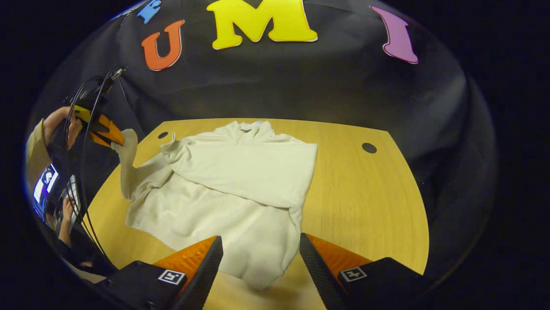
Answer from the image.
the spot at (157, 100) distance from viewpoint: 62.5 centimetres
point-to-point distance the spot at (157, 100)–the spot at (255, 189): 77.0 centimetres
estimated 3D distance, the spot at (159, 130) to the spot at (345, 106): 86.6 centimetres
